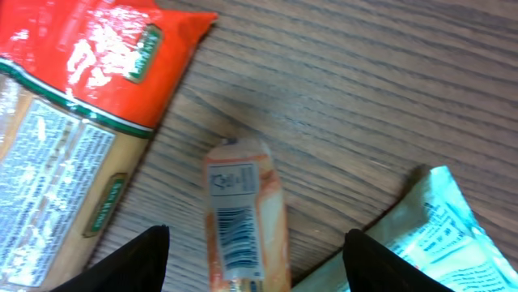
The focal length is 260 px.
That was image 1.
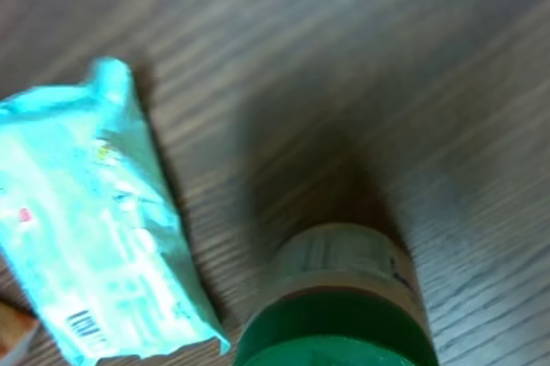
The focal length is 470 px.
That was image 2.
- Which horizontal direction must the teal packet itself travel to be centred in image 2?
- right
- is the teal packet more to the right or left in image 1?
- right
